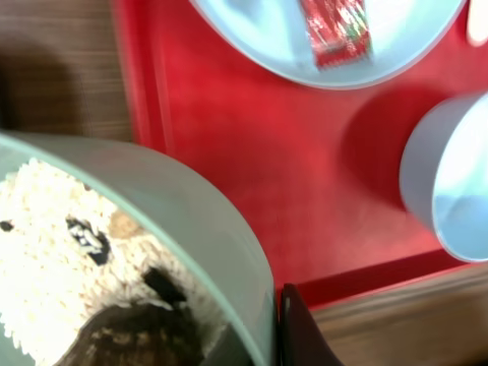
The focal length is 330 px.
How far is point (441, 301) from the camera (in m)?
0.302
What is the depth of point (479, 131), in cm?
25.2
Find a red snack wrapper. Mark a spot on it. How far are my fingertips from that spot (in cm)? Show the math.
Where the fingertips would meet: pixel (273, 300), depth ~ 9.5 cm
Red snack wrapper: pixel (334, 16), depth ~ 17.9 cm
Ahead = object depth - fingertip depth = 17.9 - 9.5 = 8.4 cm
Right of the fingertips ~ 3.3 cm
Down from the fingertips ~ -12.5 cm
Straight-line distance = sqrt(ahead**2 + right**2 + down**2) = sqrt(8.4**2 + 3.3**2 + (-12.5)**2) = 15.4 cm
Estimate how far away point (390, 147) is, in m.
0.234
